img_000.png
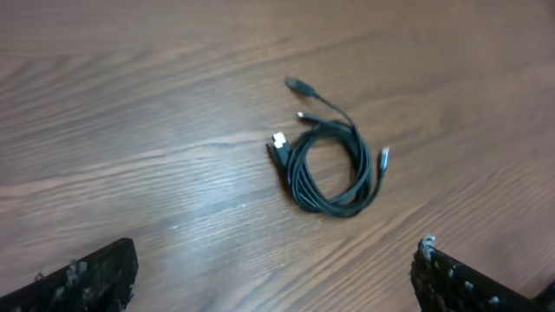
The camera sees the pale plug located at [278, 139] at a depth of 35 centimeters.
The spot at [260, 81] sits 37 centimeters from the camera.
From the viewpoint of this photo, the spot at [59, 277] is 7 centimeters away.
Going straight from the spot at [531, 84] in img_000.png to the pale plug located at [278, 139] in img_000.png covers 60 centimeters.
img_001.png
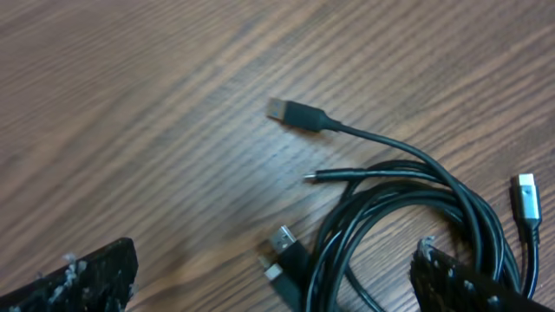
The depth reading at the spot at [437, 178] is 17 centimeters.
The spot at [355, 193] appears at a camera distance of 18 centimeters.
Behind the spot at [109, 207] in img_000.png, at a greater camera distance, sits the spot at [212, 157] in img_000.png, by 5 centimeters.
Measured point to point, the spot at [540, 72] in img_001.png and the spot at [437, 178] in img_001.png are 12 centimeters apart.
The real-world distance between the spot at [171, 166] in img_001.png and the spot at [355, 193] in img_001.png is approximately 12 centimeters.
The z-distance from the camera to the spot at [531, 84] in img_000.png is 59 centimeters.
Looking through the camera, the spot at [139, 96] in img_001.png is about 19 centimeters away.
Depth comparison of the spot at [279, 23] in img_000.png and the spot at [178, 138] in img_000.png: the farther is the spot at [279, 23] in img_000.png.
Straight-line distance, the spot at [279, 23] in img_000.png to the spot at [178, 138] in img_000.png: 22 centimeters.
